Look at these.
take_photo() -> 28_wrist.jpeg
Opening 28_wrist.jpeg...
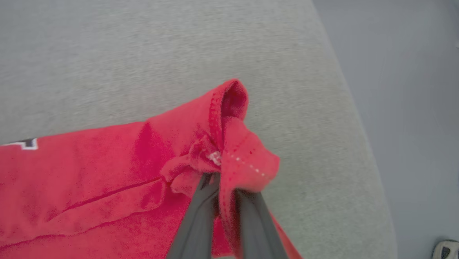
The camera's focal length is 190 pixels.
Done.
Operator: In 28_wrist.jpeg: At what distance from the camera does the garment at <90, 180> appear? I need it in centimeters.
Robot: 16.0
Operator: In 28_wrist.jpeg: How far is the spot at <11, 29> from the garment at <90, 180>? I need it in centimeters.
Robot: 23.8
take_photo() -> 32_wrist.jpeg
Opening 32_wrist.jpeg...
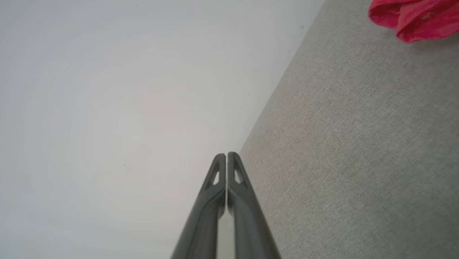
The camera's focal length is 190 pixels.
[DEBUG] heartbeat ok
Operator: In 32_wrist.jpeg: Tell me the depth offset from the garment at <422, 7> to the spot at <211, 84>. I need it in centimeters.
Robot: 42.3
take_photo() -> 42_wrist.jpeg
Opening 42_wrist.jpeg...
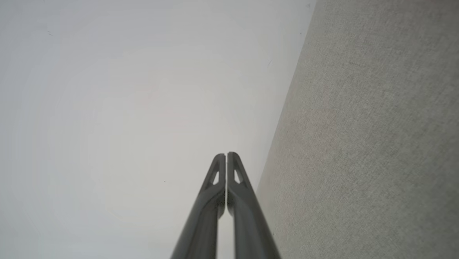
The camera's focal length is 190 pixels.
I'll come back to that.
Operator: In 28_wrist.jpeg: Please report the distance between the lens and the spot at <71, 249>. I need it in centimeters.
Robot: 16.0
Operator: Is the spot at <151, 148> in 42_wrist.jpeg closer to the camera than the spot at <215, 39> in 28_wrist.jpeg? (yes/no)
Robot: no
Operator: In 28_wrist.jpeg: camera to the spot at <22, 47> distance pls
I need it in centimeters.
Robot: 20.7
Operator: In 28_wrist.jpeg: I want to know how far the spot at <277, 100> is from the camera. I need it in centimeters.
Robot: 20.5
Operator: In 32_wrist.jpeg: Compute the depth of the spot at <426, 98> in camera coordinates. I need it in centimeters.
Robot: 14.2
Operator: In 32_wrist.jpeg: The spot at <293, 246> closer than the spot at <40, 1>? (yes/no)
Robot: yes
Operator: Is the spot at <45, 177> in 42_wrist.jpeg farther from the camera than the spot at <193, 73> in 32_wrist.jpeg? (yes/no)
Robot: yes
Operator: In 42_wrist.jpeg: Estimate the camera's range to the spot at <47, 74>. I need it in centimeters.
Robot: 47.3
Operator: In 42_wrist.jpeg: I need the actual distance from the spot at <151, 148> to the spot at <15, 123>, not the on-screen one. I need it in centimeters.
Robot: 39.5
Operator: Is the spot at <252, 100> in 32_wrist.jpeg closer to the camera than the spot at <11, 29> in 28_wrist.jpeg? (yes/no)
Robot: no
